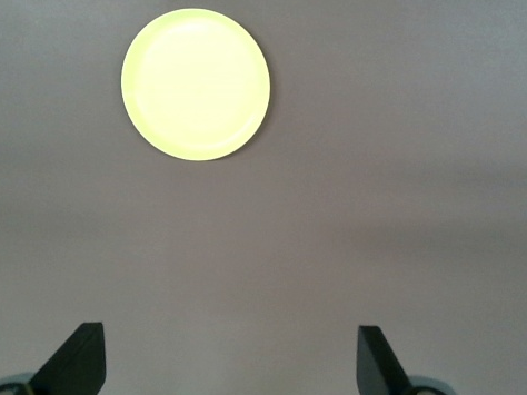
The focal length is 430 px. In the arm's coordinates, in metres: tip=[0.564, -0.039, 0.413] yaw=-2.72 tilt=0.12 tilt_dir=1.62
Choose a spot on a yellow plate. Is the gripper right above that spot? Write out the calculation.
Yellow plate: at (197, 86)
Going straight down, the gripper lands at: (266, 154)
Gap right in the picture ≈ -0.087 m
Gap up in the picture ≈ 0.088 m
Picture right, in the arm's axes = (cos(yaw), sin(yaw)) = (cos(-2.72), sin(-2.72)) = (-0.912, -0.409)
Picture up, in the arm's axes = (-sin(yaw), cos(yaw)) = (0.409, -0.912)
Move = gap right * picture right + gap up * picture up = -0.087 * (-0.912, -0.409) + 0.088 * (0.409, -0.912) = (0.115, -0.045) m
New position = tip + move = (0.564, -0.039) + (0.115, -0.045) = (0.679, -0.084) m
Distance to move = sqrt(0.115^2 + (-0.045)^2) = 0.123 m
Lined up (within 0.02 m)? 0.123 >= 0.02, so no
